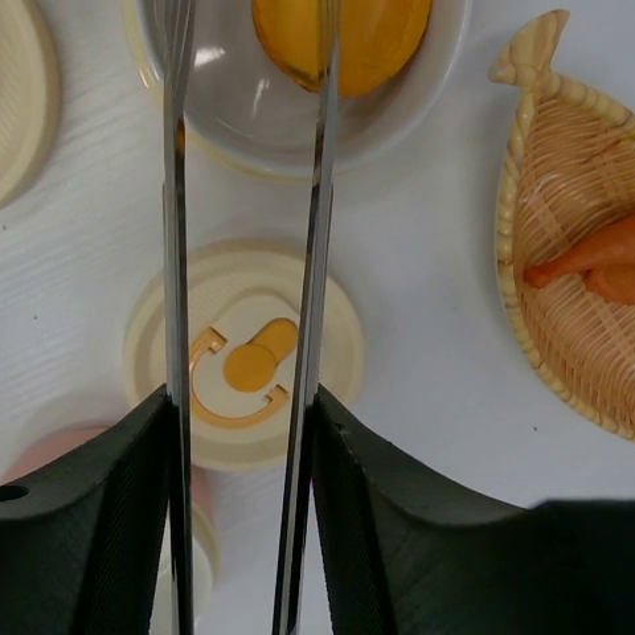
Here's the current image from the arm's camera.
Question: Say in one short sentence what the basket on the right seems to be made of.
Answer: It seems to be made of woven wicker.

Question: What forward advance puts the fingertips level with the bowl near (226, 132)? [centimeters] Answer in a sentence.
Answer: The bowl near (226, 132) is 9.2cm ahead.

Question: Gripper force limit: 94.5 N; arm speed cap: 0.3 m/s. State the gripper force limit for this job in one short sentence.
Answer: The gripper force limit is 94.5 N.

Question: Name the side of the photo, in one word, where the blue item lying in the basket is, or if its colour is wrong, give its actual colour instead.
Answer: Orange

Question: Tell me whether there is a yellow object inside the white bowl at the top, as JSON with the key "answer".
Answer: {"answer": "yes"}

